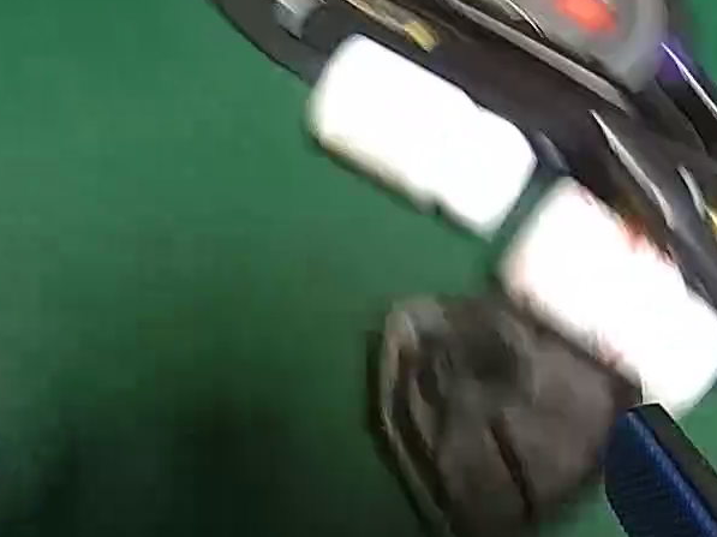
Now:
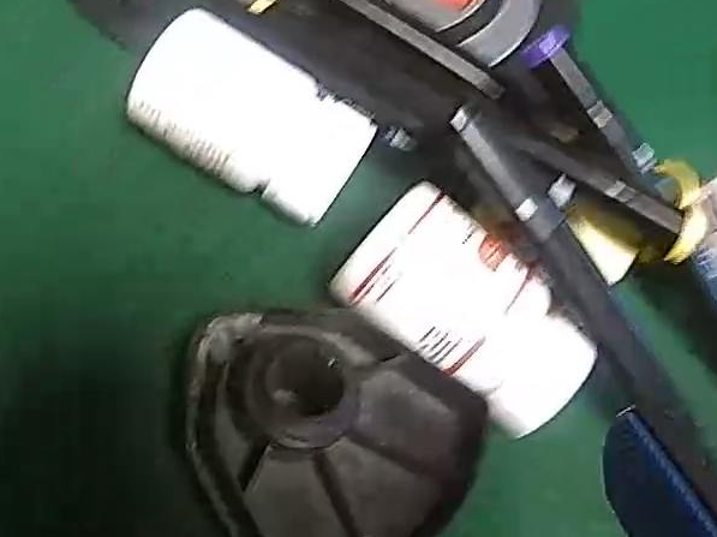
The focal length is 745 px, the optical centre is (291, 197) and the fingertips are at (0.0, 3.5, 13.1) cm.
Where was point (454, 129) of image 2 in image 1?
[600, 139]
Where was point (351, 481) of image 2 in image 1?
[524, 455]
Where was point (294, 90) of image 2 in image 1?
[457, 108]
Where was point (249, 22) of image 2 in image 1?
[409, 48]
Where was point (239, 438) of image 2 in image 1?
[432, 414]
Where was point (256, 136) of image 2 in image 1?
[425, 151]
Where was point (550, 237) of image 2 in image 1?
[689, 237]
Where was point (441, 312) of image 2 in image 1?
[599, 305]
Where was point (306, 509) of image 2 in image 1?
[487, 477]
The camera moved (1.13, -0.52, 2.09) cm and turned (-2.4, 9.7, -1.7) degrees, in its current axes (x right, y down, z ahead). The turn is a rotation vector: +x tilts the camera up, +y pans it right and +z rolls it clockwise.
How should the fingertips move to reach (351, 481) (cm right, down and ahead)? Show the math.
Same point in image 1: (524, 455)
Lens distortion: too large to triangulate
Depth by eye ≈ 15.2 cm
Right of the camera ≈ 1.3 cm
Down from the camera ≈ 6.1 cm
Offset = (right, down, depth) − fingertips = (1.3, 6.1, 15.2) − (0.0, 3.5, 13.1) = (1.3, 2.6, 2.1) cm
Between the fingers? no
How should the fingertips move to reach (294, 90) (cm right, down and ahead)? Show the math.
Same point in image 1: (457, 108)
Lens distortion: too large to triangulate
Depth by eye ≈ 18.3 cm
Right of the camera = (x − centre x) × depth / focal length = (294 − 291) × 18.3 / 745 = 0.1 cm
Down from the camera = (y − centre y) × depth / focal length = (90 − 197) × 18.3 / 745 = -2.6 cm
Offset = (right, down, depth) − fingertips = (0.1, -2.6, 18.3) − (0.0, 3.5, 13.1) = (0.1, -6.1, 5.2) cm
Between the fingers? no
